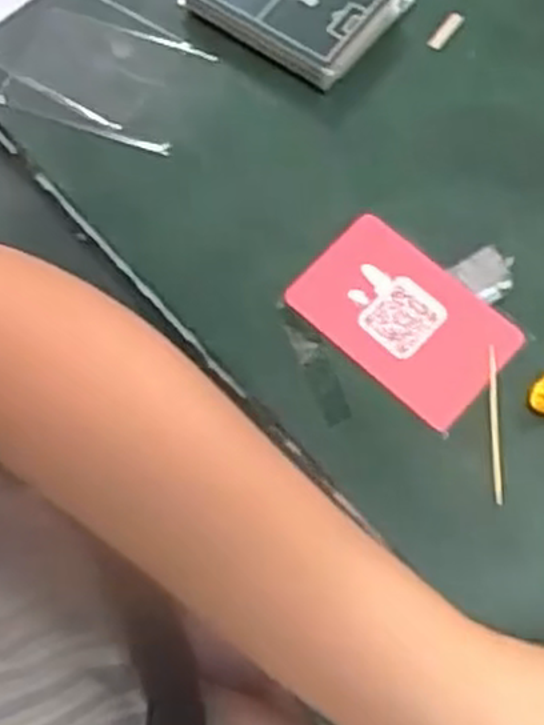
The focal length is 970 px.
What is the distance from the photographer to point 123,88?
440 mm

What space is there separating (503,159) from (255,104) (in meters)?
0.114

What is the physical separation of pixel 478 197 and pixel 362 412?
0.359 feet

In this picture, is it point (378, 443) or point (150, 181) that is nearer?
point (378, 443)

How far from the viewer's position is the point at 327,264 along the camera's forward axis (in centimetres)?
40.3

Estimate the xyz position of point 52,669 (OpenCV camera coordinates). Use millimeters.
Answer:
(-79, 111, 372)

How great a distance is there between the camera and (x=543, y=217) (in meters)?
0.405

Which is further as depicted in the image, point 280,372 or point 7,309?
point 280,372

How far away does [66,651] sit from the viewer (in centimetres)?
38.1

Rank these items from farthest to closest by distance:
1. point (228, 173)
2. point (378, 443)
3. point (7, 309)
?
point (228, 173) → point (378, 443) → point (7, 309)

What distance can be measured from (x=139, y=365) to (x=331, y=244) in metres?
0.113

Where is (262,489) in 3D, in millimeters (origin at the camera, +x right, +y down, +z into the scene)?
(-3, 38, 303)

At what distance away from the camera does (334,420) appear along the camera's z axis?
1.261 feet

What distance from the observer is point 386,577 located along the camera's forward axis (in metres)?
0.286

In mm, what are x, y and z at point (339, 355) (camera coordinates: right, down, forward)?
(27, -3, 391)

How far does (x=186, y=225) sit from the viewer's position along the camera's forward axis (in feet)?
1.367

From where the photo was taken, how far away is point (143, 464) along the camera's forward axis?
309 mm

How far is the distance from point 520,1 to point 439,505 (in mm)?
242

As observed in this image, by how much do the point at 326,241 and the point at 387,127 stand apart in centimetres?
6.4

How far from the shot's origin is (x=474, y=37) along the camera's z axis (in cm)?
44.1

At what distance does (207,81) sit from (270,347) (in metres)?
0.133

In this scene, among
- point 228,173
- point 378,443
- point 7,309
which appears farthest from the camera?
point 228,173

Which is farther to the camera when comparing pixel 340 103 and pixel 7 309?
pixel 340 103
